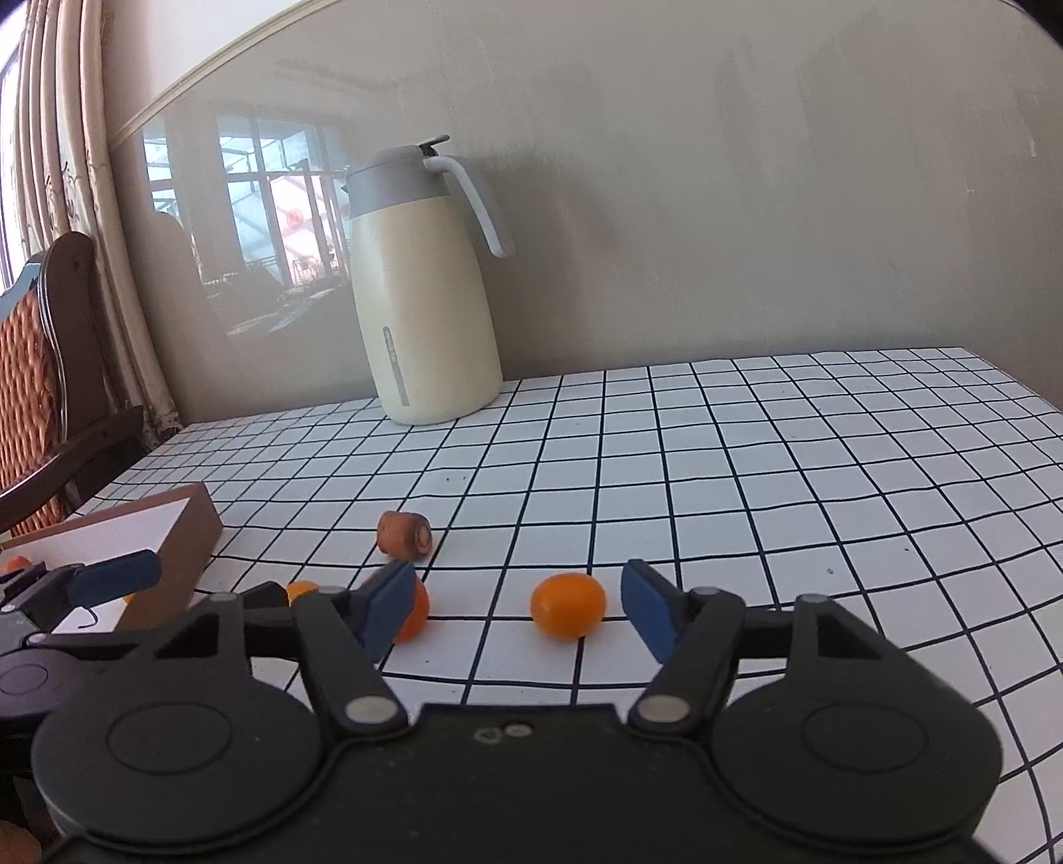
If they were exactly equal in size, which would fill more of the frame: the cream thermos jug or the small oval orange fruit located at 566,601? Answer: the small oval orange fruit
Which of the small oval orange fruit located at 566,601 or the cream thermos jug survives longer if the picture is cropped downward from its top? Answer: the small oval orange fruit
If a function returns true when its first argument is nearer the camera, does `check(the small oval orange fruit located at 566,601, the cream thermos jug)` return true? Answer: yes
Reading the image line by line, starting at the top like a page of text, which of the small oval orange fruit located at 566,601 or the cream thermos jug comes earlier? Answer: the cream thermos jug
